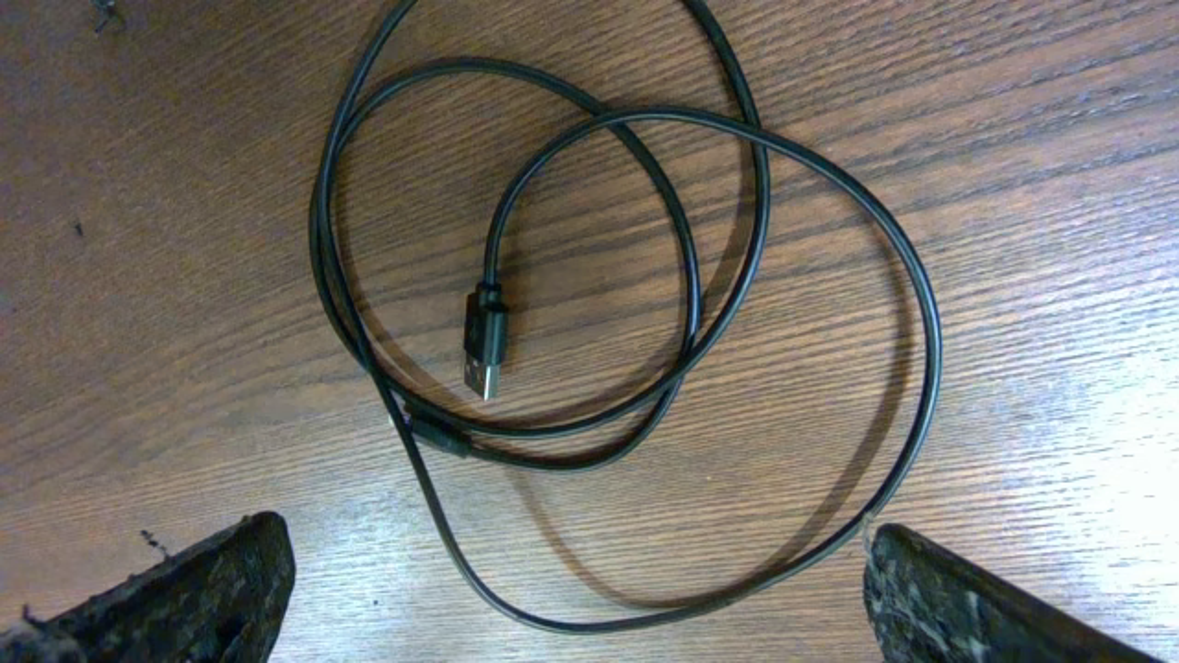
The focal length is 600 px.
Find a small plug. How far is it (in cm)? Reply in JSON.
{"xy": [485, 337], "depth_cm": 17.1}
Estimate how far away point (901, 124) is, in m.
0.136
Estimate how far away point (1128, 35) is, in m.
0.120
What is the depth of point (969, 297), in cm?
14.2
